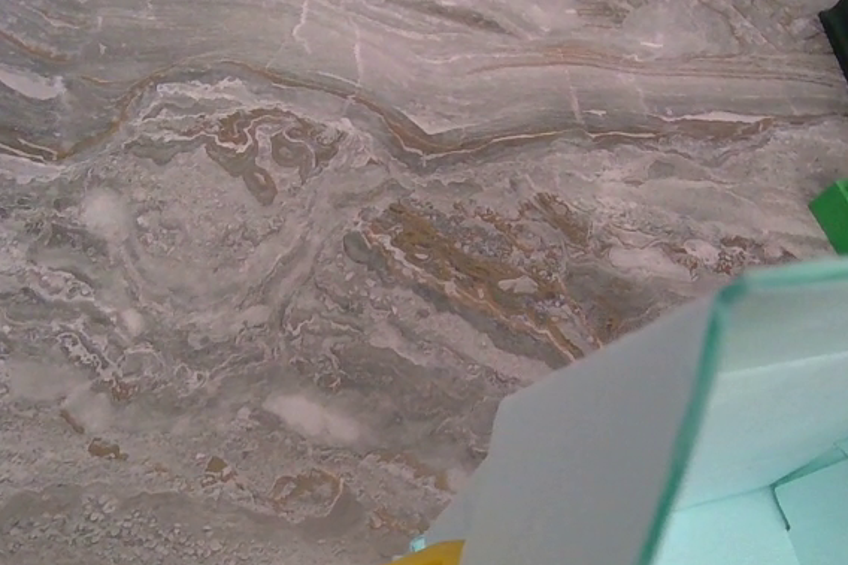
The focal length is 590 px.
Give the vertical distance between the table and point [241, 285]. It's 0.0cm up.
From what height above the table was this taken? The camera is at 20.1cm.
